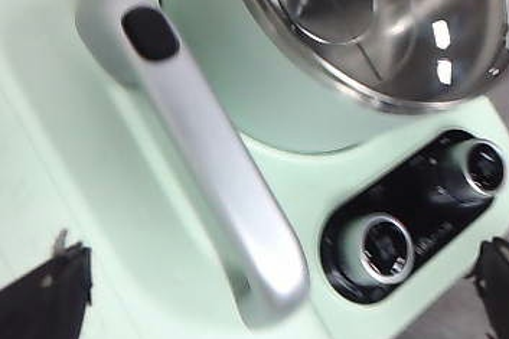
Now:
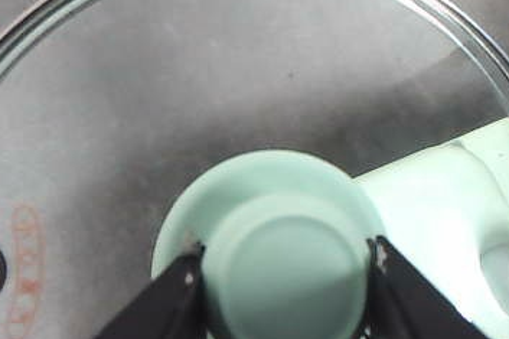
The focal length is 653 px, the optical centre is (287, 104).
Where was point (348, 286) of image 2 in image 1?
moved
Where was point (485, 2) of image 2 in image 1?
out of view
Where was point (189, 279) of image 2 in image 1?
on the gripper
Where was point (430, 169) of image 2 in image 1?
out of view
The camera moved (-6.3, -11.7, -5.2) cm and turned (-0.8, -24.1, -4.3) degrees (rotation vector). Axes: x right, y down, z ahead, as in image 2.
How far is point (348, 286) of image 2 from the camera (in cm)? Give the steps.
Same point in image 1: it moved, so can't triangulate
Estimated depth: about 10.7 cm
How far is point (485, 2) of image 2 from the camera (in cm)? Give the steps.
Same point in image 1: out of view, so can't triangulate
Estimated depth: about 46.3 cm
